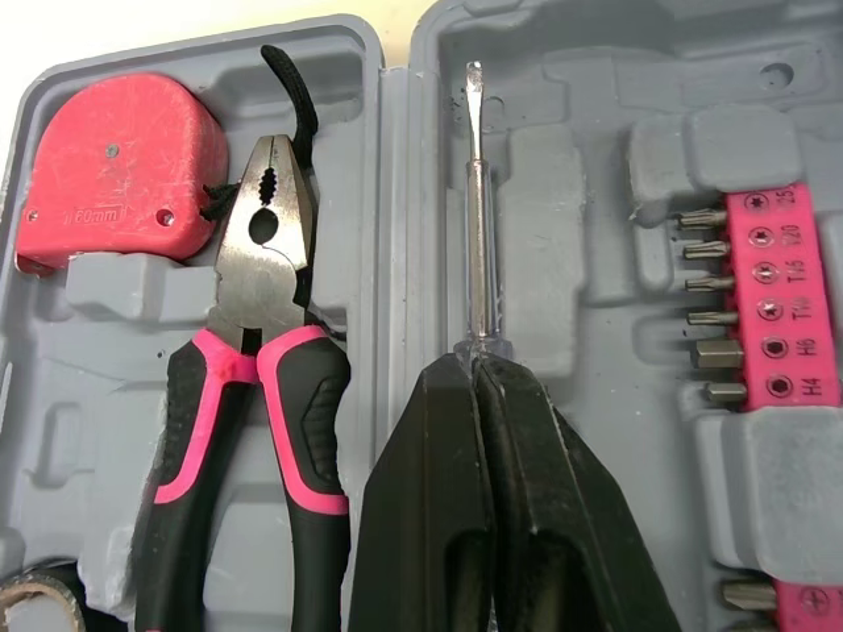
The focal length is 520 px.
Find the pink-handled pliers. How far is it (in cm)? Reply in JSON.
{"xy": [258, 339], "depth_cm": 13.4}
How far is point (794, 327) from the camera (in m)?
0.10
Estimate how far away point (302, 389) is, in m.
0.12
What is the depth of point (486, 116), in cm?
14.3
